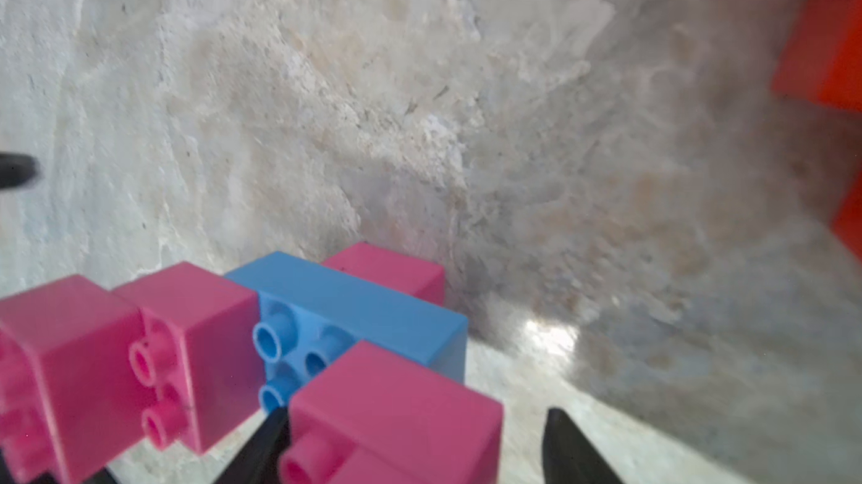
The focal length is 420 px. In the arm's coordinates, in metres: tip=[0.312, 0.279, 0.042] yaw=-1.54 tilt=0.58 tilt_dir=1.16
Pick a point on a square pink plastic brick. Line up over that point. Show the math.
Square pink plastic brick: at (49, 361)
Going straight down, the gripper lands at: (479, 363)
Gap right in the picture: about -0.058 m
Gap up in the picture: about 0.022 m
Picture right, in the arm's axes = (cos(yaw), sin(yaw)) = (cos(-1.54), sin(-1.54)) = (0.031, -1.000)
Picture up, in the arm's axes = (-sin(yaw), cos(yaw)) = (1.000, 0.031)
Move = gap right * picture right + gap up * picture up = -0.058 * (0.031, -1.000) + 0.022 * (1.000, 0.031) = (0.020, 0.059) m
Goal = tip + move = (0.312, 0.279) + (0.020, 0.059) = (0.332, 0.338) m
Distance to move = sqrt(0.020^2 + 0.059^2) = 0.062 m
Lined up to begin with (within 0.02 m)? 0.062 >= 0.02, so no
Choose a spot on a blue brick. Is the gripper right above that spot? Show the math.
Blue brick: at (325, 310)
Going straight down, the gripper lands at: (479, 363)
Gap right in the picture: about -0.023 m
Gap up in the picture: about 0.025 m
Picture right, in the arm's axes = (cos(yaw), sin(yaw)) = (cos(-1.54), sin(-1.54)) = (0.031, -1.000)
Picture up, in the arm's axes = (-sin(yaw), cos(yaw)) = (1.000, 0.031)
Move = gap right * picture right + gap up * picture up = -0.023 * (0.031, -1.000) + 0.025 * (1.000, 0.031) = (0.024, 0.024) m
Goal = tip + move = (0.312, 0.279) + (0.024, 0.024) = (0.336, 0.303) m
Distance to move = sqrt(0.024^2 + 0.024^2) = 0.034 m
Lined up (within 0.02 m)? 0.034 >= 0.02, so no
